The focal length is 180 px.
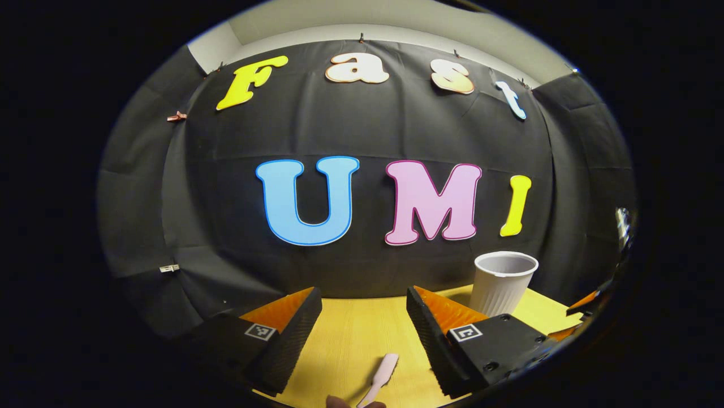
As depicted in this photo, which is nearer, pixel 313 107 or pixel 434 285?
pixel 313 107

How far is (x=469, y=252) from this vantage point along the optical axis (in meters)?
0.617

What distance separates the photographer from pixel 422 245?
60.0 centimetres

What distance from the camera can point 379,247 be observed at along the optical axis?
58.5 cm

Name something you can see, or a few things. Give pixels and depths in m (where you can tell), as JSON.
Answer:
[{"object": "small broom", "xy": [380, 377]}, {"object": "garbage bin", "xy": [502, 281], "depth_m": 0.391}]

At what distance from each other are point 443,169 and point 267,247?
24.88 inches

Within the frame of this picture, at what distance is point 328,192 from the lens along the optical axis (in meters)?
0.505

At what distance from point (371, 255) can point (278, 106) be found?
0.634 m

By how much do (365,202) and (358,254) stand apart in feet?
0.664

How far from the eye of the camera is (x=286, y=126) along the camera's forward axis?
45.4 cm

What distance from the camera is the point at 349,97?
459 mm

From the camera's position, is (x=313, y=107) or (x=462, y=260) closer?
(x=313, y=107)

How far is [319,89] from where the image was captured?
0.446 meters

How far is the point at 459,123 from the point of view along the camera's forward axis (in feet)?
1.623

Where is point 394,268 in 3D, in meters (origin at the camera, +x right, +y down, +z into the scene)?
(0.120, 0.248, 0.613)

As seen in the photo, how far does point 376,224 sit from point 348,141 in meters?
0.294

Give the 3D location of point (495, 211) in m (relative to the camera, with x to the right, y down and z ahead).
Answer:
(0.532, 0.015, 0.577)

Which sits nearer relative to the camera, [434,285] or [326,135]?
[326,135]
